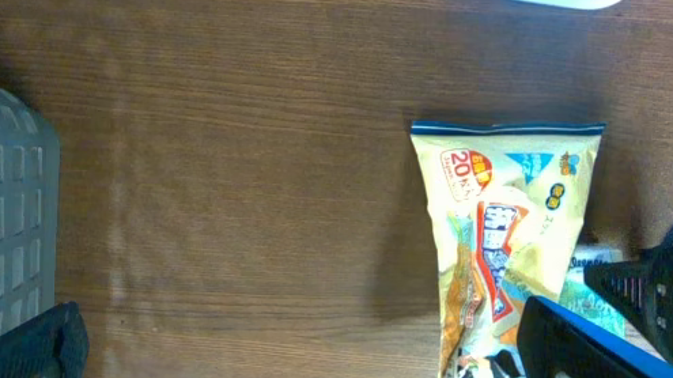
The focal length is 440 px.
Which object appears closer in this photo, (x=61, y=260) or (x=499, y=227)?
(x=499, y=227)

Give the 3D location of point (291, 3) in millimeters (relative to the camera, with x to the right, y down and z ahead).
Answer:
(-37, -152, 352)

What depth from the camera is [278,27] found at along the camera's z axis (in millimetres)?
354

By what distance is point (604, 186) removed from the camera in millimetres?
372

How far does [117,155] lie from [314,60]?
0.184 metres

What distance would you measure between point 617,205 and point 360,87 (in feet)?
0.758

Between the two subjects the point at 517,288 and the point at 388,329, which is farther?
the point at 388,329

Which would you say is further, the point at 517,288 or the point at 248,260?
the point at 248,260

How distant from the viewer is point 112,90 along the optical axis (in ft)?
1.161

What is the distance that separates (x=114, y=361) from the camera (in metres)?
0.374

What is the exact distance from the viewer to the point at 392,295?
1.232 feet

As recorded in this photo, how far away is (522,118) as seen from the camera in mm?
365

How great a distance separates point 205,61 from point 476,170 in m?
0.231

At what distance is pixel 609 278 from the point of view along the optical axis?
327 millimetres

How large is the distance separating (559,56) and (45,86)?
1.398ft

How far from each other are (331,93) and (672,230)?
0.300 metres

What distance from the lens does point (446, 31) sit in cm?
35.8

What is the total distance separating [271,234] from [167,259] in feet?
0.297

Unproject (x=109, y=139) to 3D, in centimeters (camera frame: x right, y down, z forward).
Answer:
(-19.1, -4.2, 35.7)

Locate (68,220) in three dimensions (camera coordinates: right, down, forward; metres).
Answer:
(-0.229, 0.028, 0.362)

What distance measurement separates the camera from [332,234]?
1.213 ft
